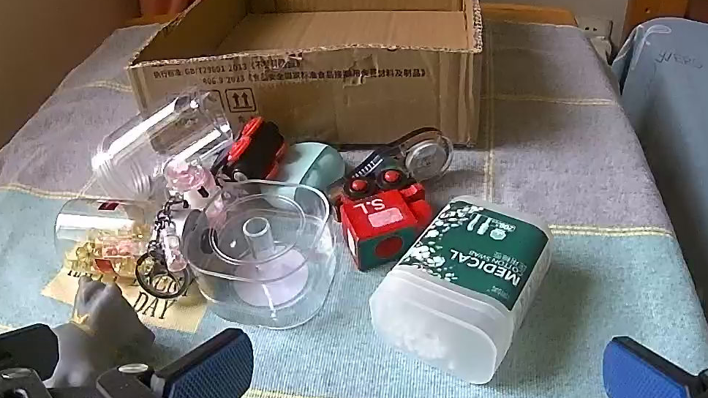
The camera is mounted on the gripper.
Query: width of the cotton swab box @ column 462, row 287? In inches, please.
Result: 2.5 in.
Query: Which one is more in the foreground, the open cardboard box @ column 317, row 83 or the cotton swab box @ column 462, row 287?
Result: The cotton swab box.
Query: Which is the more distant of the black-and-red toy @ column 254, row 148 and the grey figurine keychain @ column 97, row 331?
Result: The black-and-red toy.
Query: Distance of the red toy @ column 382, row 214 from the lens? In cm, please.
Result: 29.7 cm.
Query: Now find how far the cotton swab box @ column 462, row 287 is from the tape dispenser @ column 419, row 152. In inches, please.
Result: 4.7 in.
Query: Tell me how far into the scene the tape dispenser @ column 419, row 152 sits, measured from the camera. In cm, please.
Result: 33.5 cm.
